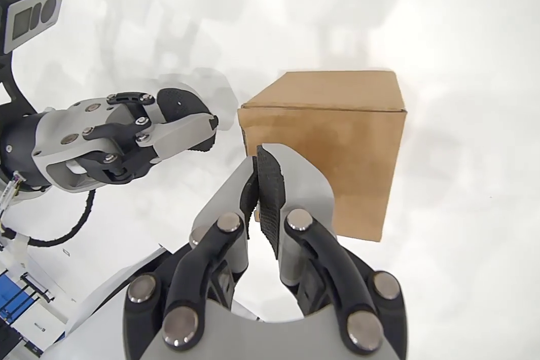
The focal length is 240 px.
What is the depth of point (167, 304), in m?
0.061
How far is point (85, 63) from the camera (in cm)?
26.5
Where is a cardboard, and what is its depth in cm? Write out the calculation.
Location: (345, 120)
Edge pixels: (241, 128), (396, 159)
Span in the image = √((396 - 241)² + (159 - 128)²) = 158 px
Actual span ≈ 8.4 cm
Distance = focal length × actual span / span in the image = 240 × 8.4 / 158 = 12.8 cm
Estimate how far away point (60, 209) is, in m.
2.113
